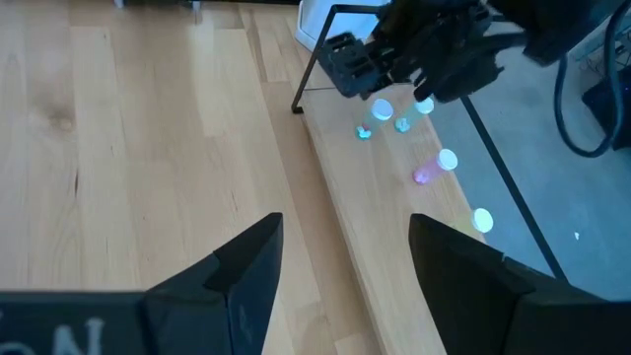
Question: does the gripper need to shift left to line up with the pink bottle at 444,163
(yes/no)
Answer: no

Question: What distance along the pointing axis separates the jaws from the pink bottle at 444,163? In cm, please.
Answer: The approach depth from the fingertips to the pink bottle at 444,163 is about 27.1 centimeters.

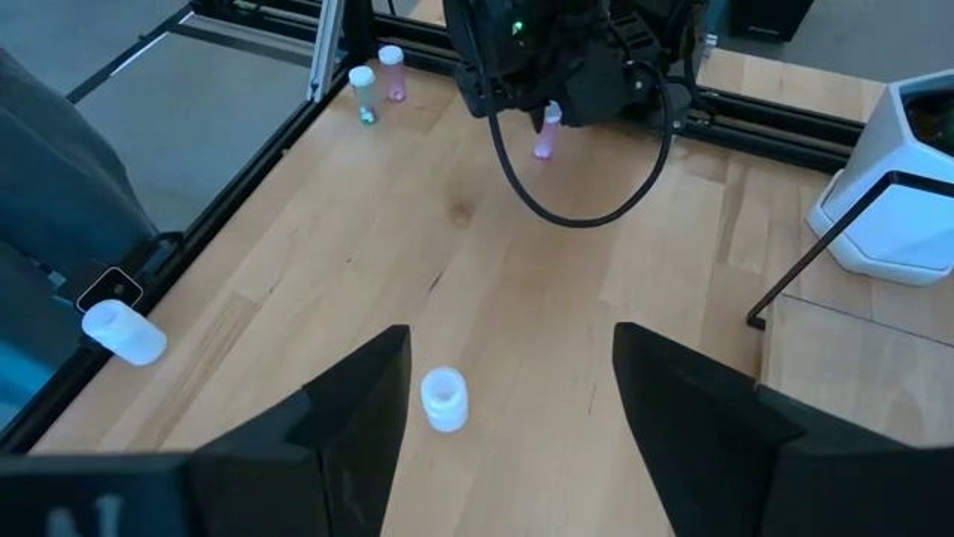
Question: does the gripper need to shift left to line up with the white bottle at 117,327
(yes/no)
Answer: yes

Question: What distance along the pointing axis separates the jaws from the white bottle at 117,327? In cm, please.
Answer: The approach depth from the fingertips to the white bottle at 117,327 is about 23.6 centimeters.

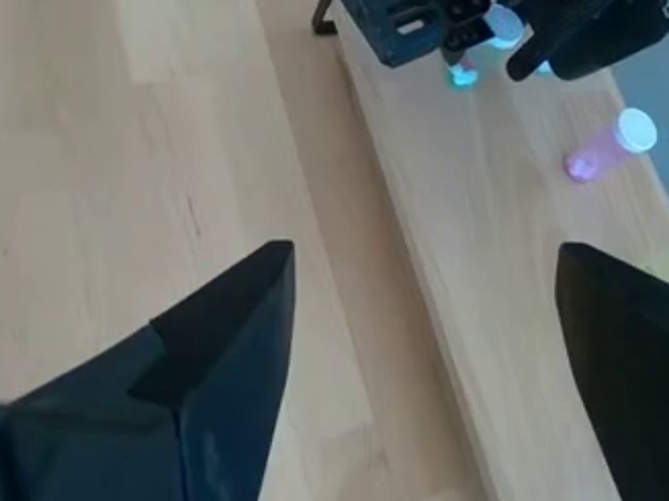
Question: does the gripper need to shift left to line up with the pink bottle
(yes/no)
Answer: no

Question: What distance along the pointing axis separates the jaws from the pink bottle? In cm, please.
Answer: The approach depth from the fingertips to the pink bottle is about 27.1 centimeters.

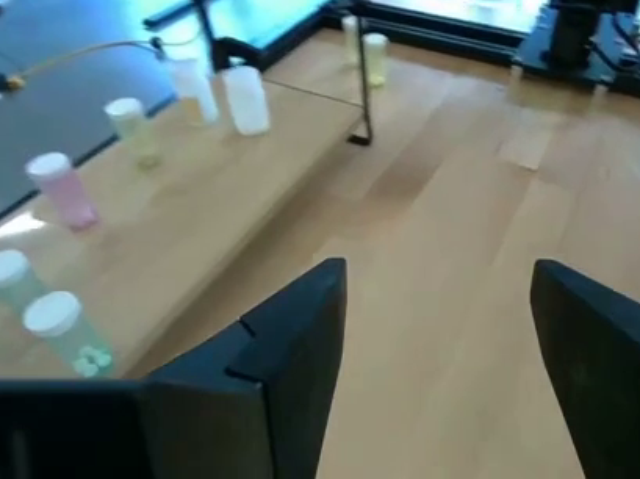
Question: does the gripper need to shift left to line up with the pink bottle at 52,174
(yes/no)
Answer: yes

Question: What distance along the pointing axis separates the jaws from the pink bottle at 52,174? In cm, please.
Answer: The approach depth from the fingertips to the pink bottle at 52,174 is about 26.0 centimeters.

